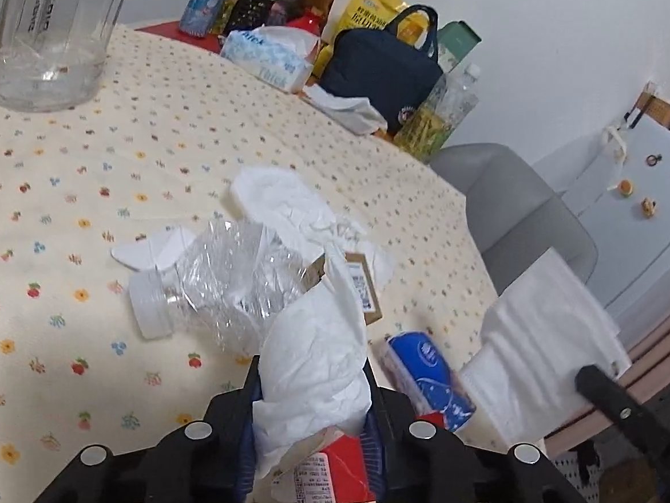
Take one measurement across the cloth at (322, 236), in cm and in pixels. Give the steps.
True size: about 13.9 cm
Endpoints: (240, 173), (385, 284)
Size in pixels = sqrt((385 - 240)^2 + (284 - 173)^2) = 183 px
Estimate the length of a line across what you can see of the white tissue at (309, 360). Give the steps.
True size: about 3.1 cm
Endpoints: (258, 364), (367, 356)
Size in pixels = sqrt((367 - 258)^2 + (364 - 356)^2) = 109 px
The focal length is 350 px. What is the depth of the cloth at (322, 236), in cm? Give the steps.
Depth = focal length * true size / size in pixels = 350 * 13.9 / 183 = 26.6 cm
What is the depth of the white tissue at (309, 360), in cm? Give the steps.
Depth = focal length * true size / size in pixels = 350 * 3.1 / 109 = 10.0 cm
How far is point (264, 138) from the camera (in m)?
0.355
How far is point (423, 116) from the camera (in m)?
0.592
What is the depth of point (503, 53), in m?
0.794
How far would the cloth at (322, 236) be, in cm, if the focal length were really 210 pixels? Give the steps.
Depth = focal length * true size / size in pixels = 210 * 13.9 / 183 = 16.0 cm
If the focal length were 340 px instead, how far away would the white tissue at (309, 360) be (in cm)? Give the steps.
Depth = focal length * true size / size in pixels = 340 * 3.1 / 109 = 9.7 cm
